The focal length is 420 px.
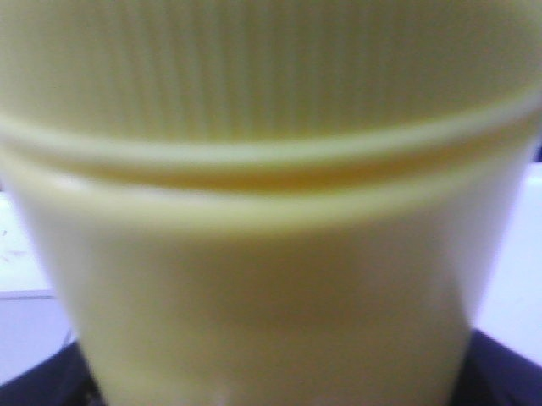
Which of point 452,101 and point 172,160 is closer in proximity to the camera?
point 172,160

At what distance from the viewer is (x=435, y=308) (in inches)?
3.57

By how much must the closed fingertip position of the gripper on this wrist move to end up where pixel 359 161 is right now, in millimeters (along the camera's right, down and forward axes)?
(25, -42, 12)

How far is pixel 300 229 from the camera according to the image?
83mm

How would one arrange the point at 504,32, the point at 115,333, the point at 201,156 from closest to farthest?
the point at 115,333 → the point at 201,156 → the point at 504,32

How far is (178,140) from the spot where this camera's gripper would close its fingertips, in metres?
0.056

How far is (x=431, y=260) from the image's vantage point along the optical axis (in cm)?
11.0

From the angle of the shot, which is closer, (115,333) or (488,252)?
(115,333)

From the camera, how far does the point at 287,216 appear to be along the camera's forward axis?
0.087 meters

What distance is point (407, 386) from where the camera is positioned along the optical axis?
65 millimetres

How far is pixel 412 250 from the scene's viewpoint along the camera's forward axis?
0.325 ft

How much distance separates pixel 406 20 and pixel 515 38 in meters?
0.070

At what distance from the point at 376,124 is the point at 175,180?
71 mm

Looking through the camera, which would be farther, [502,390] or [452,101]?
[452,101]

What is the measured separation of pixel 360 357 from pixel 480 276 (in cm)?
9.7

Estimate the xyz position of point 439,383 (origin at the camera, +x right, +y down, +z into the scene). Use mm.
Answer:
(24, 27, 60)

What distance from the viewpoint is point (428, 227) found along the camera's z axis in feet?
0.397

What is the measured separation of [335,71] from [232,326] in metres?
0.083

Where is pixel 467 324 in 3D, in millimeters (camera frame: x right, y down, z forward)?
(60, 40, 127)

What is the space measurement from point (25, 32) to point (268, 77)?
75 millimetres

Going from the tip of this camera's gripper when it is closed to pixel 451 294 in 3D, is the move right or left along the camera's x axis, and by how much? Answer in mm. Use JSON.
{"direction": "right", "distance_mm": 47}

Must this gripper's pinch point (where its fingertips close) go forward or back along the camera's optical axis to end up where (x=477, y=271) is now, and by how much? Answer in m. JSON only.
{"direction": "forward", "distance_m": 0.031}

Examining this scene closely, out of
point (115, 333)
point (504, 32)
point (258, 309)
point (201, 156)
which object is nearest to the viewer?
point (115, 333)

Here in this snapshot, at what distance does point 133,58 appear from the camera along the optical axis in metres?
0.125

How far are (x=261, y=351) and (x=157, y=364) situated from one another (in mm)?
18

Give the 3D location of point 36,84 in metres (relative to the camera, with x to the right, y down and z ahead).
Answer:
(-0.073, -0.034, 0.132)

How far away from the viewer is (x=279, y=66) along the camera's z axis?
12.1 cm
